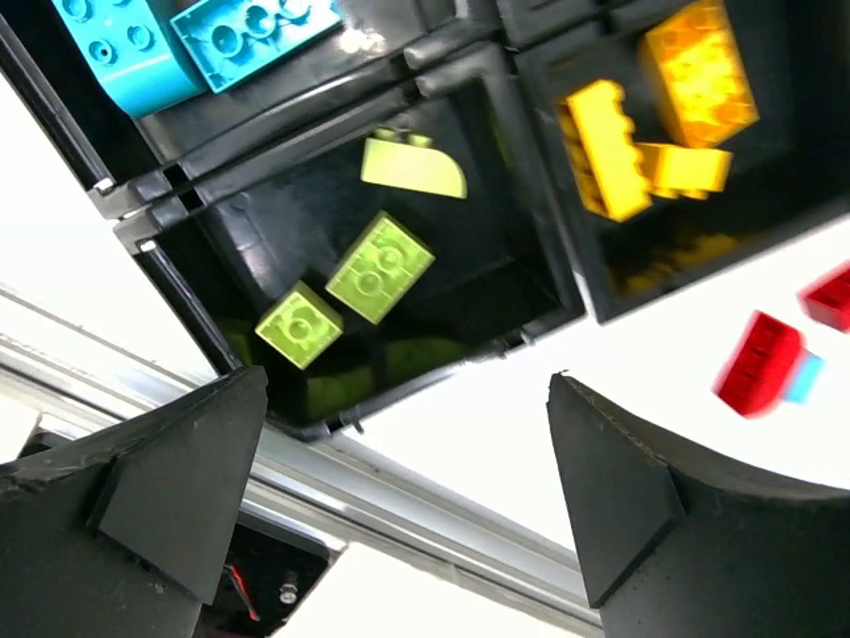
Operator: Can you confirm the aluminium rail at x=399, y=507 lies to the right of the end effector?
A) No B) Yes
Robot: A
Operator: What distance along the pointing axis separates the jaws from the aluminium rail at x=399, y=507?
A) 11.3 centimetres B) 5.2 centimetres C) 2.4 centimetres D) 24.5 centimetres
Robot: B
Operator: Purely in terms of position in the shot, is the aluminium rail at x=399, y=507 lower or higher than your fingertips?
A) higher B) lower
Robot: B
